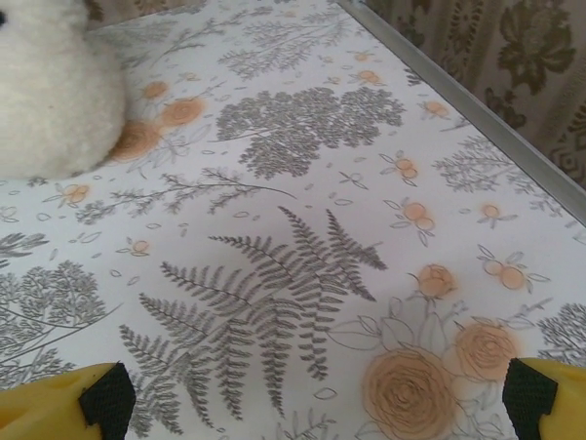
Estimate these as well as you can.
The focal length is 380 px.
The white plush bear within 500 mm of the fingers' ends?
Yes
